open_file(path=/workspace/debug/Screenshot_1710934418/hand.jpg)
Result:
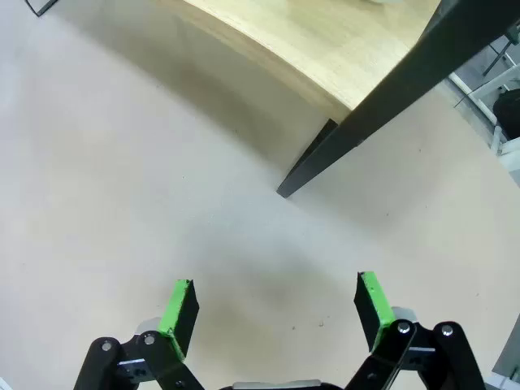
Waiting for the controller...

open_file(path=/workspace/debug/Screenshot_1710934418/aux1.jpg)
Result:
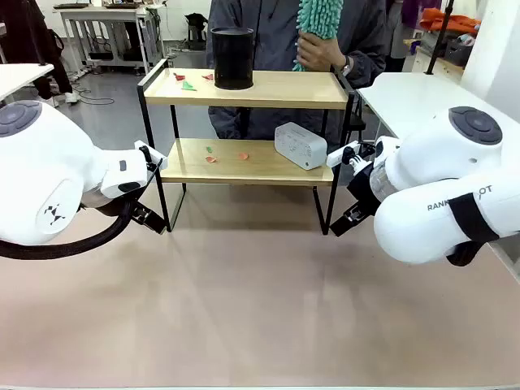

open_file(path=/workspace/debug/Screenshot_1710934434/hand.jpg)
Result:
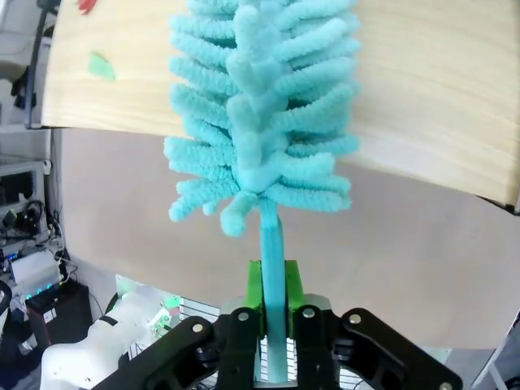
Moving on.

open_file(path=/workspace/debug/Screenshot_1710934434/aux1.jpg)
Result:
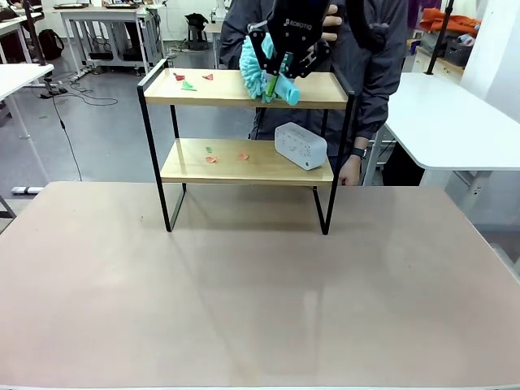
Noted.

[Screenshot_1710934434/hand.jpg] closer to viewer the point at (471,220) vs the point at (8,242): the point at (471,220)
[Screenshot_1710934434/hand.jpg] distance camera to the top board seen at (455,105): 145 mm
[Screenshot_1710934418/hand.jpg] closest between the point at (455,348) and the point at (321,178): the point at (455,348)
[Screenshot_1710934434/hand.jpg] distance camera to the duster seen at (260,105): 112 mm
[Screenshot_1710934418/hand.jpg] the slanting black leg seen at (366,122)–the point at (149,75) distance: 238 mm
